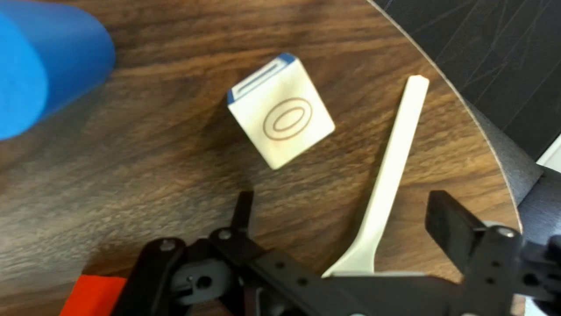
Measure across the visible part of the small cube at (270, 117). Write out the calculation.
True size ≈ 3.0 cm
Opposite edges: (246, 134), (315, 87)
Size in the image = sqrt((315 - 246)^2 + (134 - 87)^2) = 83 px
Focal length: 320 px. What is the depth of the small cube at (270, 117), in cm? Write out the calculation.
Distance = focal length * true size / size in the image = 320 * 3.0 / 83 = 11.6 cm
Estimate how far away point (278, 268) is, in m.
0.089
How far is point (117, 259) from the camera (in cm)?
15.8
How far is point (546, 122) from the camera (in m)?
1.472
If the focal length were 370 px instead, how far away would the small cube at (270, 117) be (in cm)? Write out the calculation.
Distance = focal length * true size / size in the image = 370 * 3.0 / 83 = 13.4 cm
